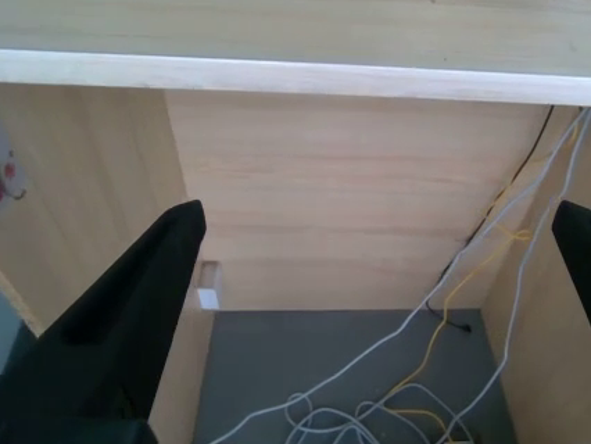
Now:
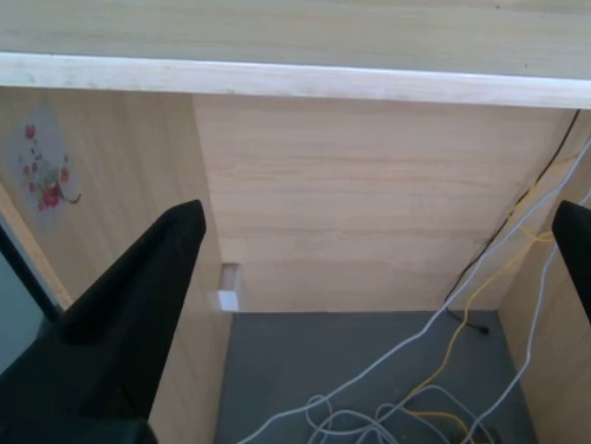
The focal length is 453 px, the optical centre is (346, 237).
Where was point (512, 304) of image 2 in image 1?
[493, 302]
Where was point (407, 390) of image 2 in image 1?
[387, 388]
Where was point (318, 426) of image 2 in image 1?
[297, 424]
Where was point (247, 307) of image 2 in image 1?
[227, 305]
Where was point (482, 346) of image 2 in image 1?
[463, 344]
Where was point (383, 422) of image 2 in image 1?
[363, 420]
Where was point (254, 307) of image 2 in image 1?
[234, 305]
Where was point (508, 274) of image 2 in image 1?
[489, 272]
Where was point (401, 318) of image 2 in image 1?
[381, 316]
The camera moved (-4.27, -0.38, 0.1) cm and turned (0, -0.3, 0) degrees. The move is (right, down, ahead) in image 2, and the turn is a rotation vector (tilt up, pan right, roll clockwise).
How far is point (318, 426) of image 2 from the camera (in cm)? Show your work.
Match in image 1: (297, 424)
Lens distortion: small
Corrected for the turn = (297, 424) rotated by (0, 0.3, 0) degrees = (299, 424)
Shift in x = 299 - 318 = -19 px
Pixels from centre = 299 - 346 = -47 px
Depth = (focal length × move right - pixels from centre × move ahead) / shift = (453 × (-4.27) - (-47) × 0.1) / (-19) = (-1934.31 - (-4.7)) / (-19) = -1929.61 / (-19) = 101.6 cm
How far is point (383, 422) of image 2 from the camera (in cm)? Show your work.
Match in image 1: (363, 420)
Lens distortion: small
Corrected for the turn = (363, 420) rotated by (0, 0.3, 0) degrees = (365, 420)
Shift in x = 365 - 383 = -18 px
Pixels from centre = 365 - 346 = 19 px
Depth = (focal length × move right - pixels from centre × move ahead) / shift = (453 × (-4.27) - 19 × 0.1) / (-18) = (-1934.31 - 1.9) / (-18) = -1936.21 / (-18) = 107.6 cm
